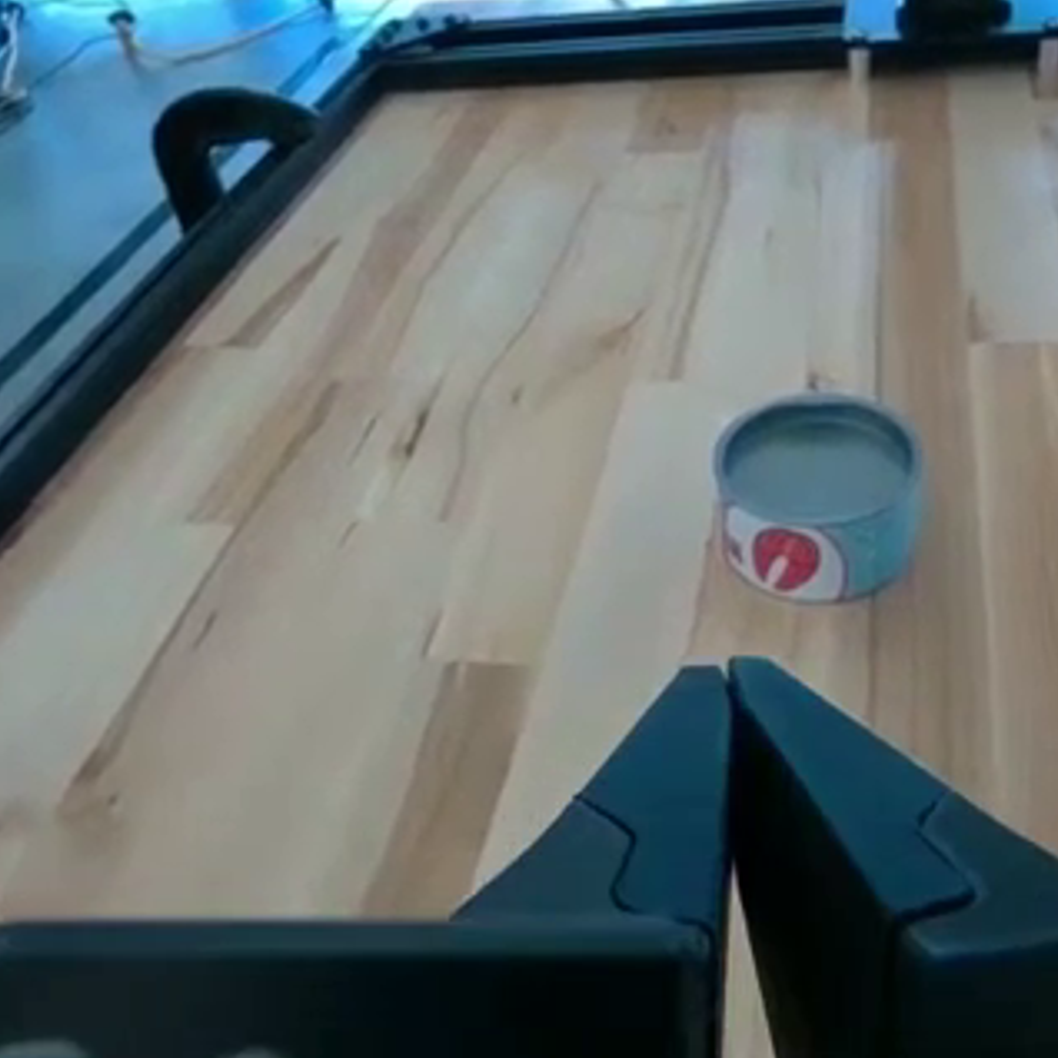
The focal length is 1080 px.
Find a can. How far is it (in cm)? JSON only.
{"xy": [820, 454], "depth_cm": 34.9}
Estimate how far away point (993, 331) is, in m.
0.430
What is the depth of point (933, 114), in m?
0.585
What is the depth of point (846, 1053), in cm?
6.8
